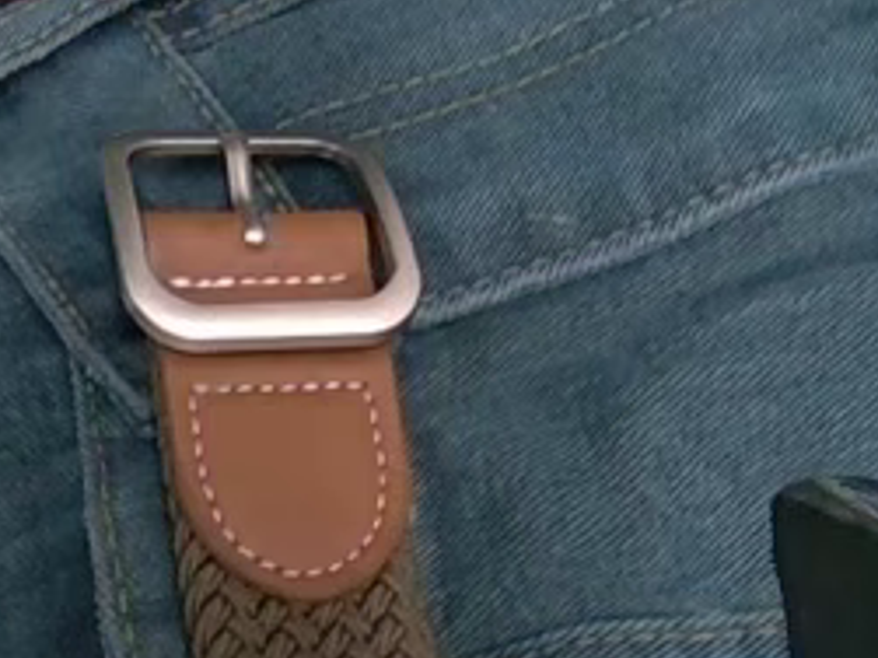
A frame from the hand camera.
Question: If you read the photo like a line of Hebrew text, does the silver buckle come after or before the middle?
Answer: after

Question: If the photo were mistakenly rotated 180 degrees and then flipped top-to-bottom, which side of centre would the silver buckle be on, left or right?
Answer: right

